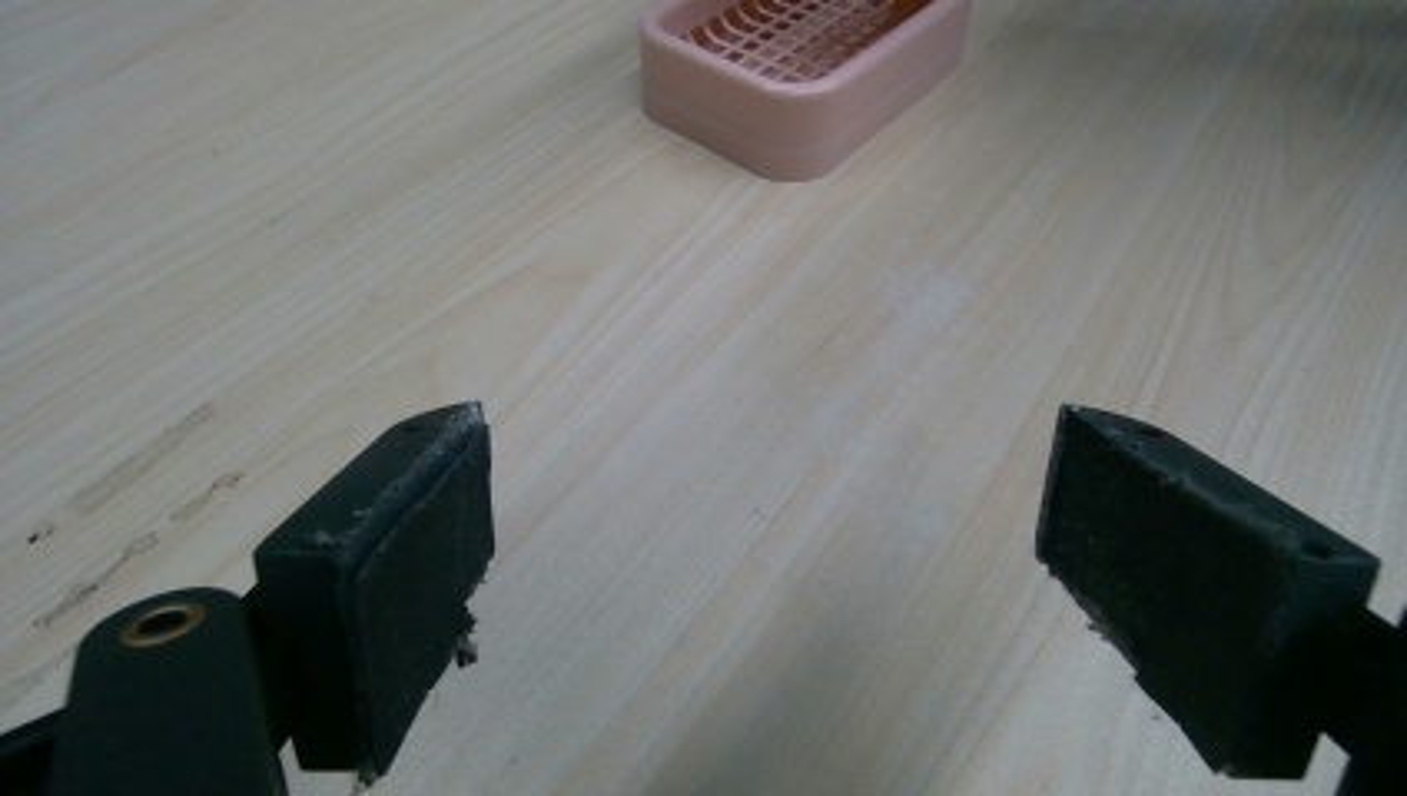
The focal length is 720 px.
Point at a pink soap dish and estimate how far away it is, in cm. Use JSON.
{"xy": [778, 77], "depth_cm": 24.9}
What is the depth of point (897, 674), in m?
0.159
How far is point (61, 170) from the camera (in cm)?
26.2
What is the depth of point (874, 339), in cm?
21.4
